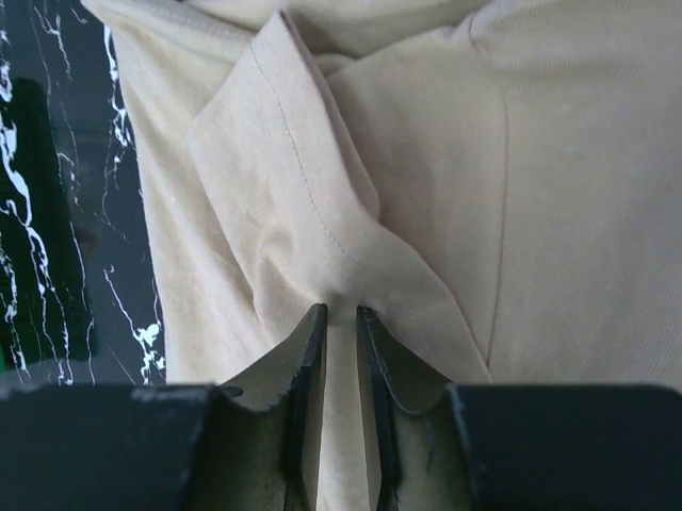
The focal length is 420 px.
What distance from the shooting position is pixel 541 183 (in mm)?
120

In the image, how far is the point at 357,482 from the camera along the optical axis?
0.16 metres

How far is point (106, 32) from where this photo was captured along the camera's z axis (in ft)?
0.66

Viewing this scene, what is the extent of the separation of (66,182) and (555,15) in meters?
0.26

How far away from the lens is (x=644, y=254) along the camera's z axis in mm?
110

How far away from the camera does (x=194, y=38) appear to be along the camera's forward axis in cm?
16.4

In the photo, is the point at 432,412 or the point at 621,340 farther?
the point at 621,340

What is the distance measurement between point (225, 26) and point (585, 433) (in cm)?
17.5

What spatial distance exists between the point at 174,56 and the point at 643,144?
0.568 feet

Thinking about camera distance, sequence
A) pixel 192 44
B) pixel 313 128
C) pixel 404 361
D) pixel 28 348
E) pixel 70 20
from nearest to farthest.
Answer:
pixel 404 361
pixel 313 128
pixel 192 44
pixel 70 20
pixel 28 348

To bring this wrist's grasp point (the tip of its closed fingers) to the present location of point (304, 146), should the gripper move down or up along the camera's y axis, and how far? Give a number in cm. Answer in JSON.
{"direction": "up", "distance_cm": 5.7}

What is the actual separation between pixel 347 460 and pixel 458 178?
0.11m

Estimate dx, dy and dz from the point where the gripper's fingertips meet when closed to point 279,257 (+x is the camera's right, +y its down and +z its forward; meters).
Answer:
(-0.023, -0.020, 0.008)

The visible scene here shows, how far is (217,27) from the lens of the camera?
0.16m

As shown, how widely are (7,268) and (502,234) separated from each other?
339 millimetres

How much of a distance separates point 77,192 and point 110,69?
0.245 ft

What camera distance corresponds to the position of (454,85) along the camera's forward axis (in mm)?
127

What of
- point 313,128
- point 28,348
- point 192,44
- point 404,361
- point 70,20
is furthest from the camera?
point 28,348

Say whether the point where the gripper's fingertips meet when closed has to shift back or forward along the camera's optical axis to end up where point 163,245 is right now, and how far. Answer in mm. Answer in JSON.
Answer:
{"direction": "forward", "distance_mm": 45}

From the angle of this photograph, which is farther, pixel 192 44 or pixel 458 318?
pixel 192 44

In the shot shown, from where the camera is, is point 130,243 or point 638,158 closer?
point 638,158

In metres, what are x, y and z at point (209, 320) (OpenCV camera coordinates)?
(-0.063, 0.028, 0.194)

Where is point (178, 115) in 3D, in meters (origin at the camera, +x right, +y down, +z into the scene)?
(-0.071, -0.062, 0.177)

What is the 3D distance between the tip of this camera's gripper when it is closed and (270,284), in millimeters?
32

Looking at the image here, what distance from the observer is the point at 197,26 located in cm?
16.2

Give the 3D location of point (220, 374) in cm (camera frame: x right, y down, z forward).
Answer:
(-6.0, 5.4, 19.8)

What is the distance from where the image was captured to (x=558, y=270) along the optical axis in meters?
0.12
